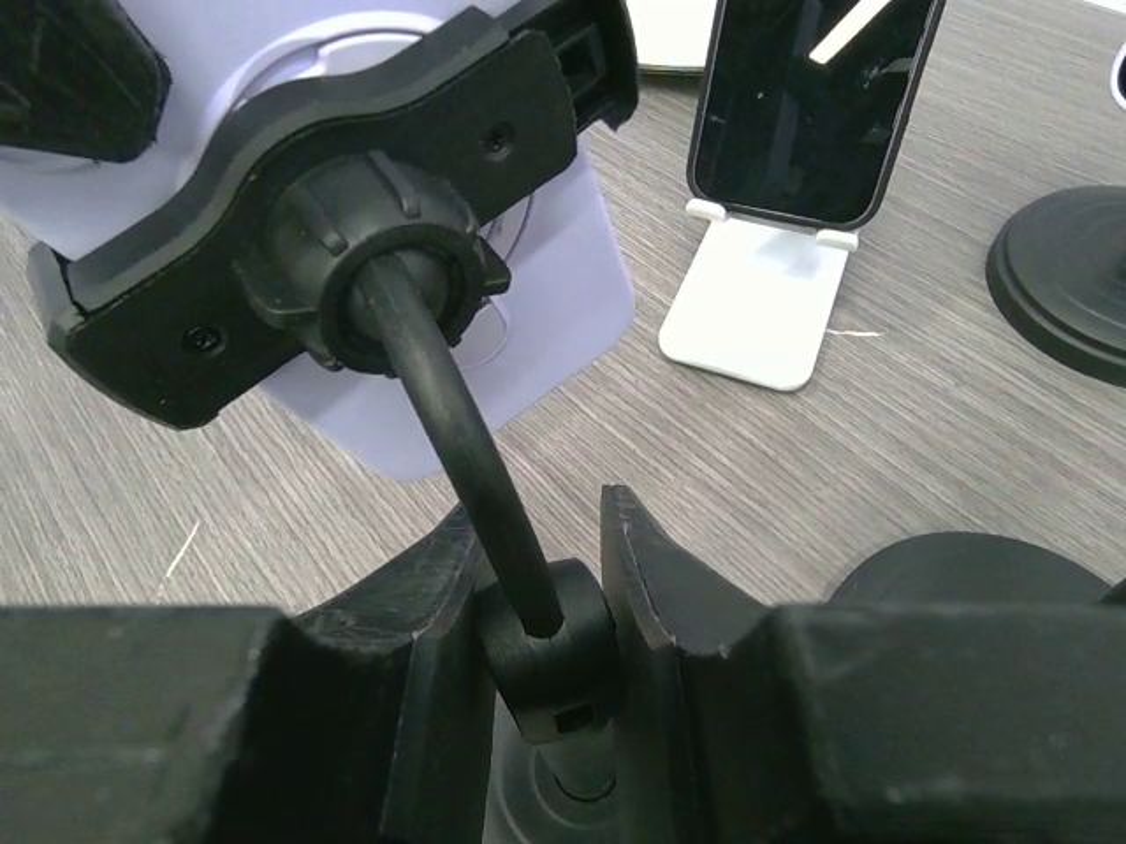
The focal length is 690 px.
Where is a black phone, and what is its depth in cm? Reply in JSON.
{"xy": [811, 80], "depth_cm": 24.5}
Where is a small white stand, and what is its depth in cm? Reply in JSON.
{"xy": [748, 317], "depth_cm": 30.3}
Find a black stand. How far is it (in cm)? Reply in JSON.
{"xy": [1058, 259], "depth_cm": 29.5}
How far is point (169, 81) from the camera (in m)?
0.082
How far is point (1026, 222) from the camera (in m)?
0.311
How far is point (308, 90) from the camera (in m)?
0.087
